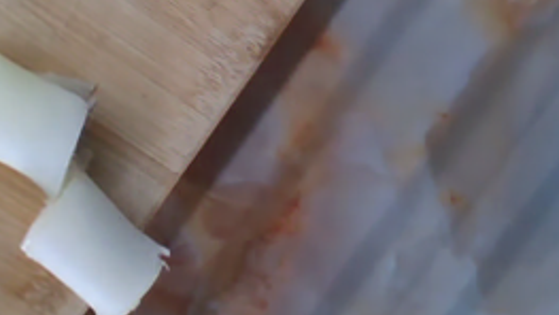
pixel (528, 199) minus pixel (145, 264) depth - 5.2 centimeters
depth order pixel (90, 245) vs pixel (370, 177) - farther - pixel (370, 177)
sensor-to-pixel (192, 154) distance - 30.0 centimeters
depth of pixel (319, 20) - 31.5 centimeters
camera range to pixel (322, 267) - 33.4 centimeters
